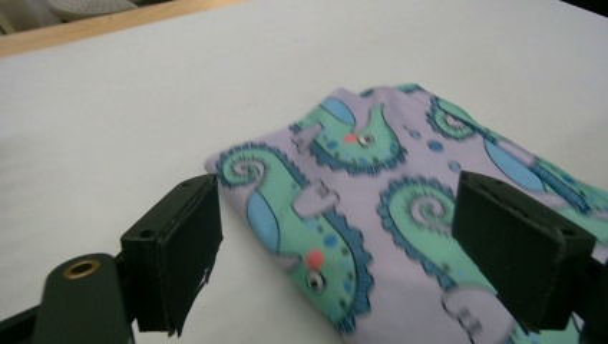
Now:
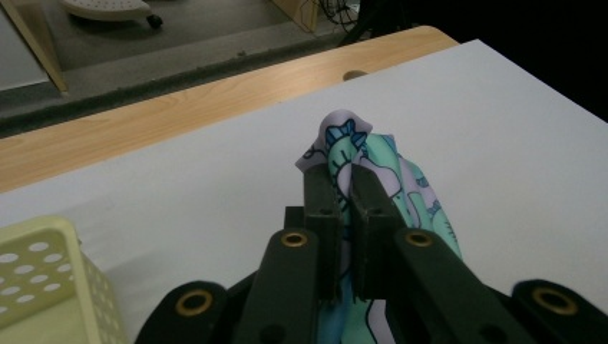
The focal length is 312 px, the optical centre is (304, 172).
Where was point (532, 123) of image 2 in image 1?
[506, 17]
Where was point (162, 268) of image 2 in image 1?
[21, 154]
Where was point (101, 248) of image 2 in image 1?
out of view
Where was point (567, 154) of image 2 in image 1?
[547, 39]
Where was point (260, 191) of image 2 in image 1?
[162, 83]
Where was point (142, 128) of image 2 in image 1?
[53, 46]
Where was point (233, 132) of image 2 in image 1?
[146, 37]
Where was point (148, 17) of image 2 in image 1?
hidden
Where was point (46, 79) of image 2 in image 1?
hidden
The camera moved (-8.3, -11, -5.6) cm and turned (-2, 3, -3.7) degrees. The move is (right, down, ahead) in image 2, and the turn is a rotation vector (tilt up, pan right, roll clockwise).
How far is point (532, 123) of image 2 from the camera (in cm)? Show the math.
Match in image 1: (506, 17)
Lens distortion: small
Without the rotation = (506, 17) rotated by (2, -3, 3.7) degrees = (496, 21)
Shift in y = 21 - 123 = -102 px
Pixels from centre = 21 - 172 = -151 px
Depth = (focal length * move down - pixels from centre * move ahead) / shift = (312 * (-11) - (-151) * (-5.6)) / (-102) = (-3432 - 845.6) / (-102) = -4277.6 / (-102) = 41.9 cm
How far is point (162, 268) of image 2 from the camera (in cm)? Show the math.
Match in image 1: (21, 154)
Lens distortion: small
Without the rotation = (21, 154) rotated by (2, -3, 3.7) degrees = (-9, 122)
Shift in x = -9 - 162 = -171 px
Pixels from centre = -9 - 304 = -313 px
Depth = (focal length * move right - pixels from centre * move ahead) / shift = (312 * (-8.3) - (-313) * (-5.6)) / (-171) = (-2589.6 - 1752.8) / (-171) = -4342.4 / (-171) = 25.4 cm
